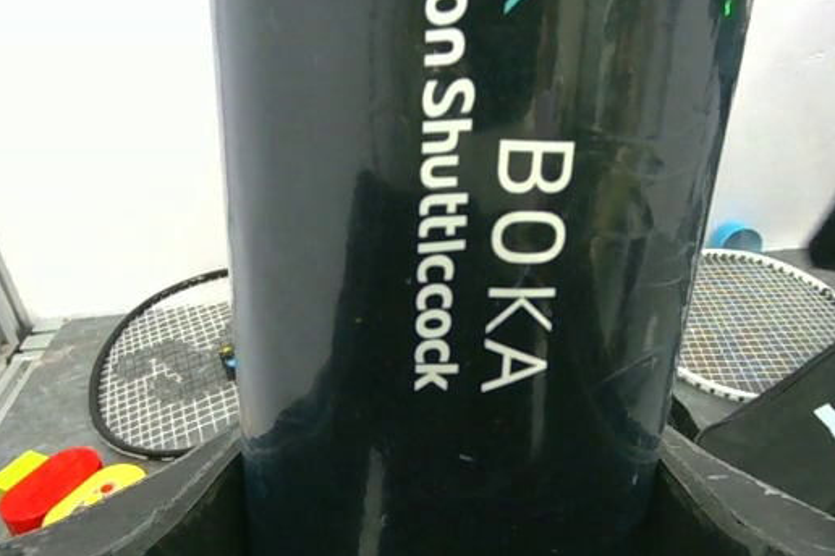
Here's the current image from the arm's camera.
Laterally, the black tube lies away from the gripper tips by 0.2 cm right.
